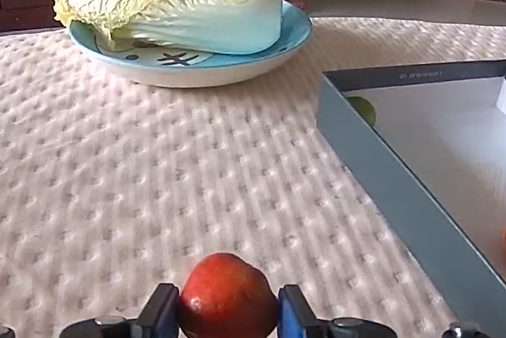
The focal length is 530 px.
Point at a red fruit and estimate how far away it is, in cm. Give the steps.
Pixel: (228, 306)
Edges: (185, 282), (268, 334)
Size in pixels = sqrt((268 - 185)^2 + (334 - 282)^2) = 98 px
Actual size ≈ 2.7 cm
Depth = focal length * actual size / size in pixels = 530 * 2.7 / 98 = 14.6 cm
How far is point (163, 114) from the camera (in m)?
0.368
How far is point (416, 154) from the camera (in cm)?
33.3
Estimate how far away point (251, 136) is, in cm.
34.9
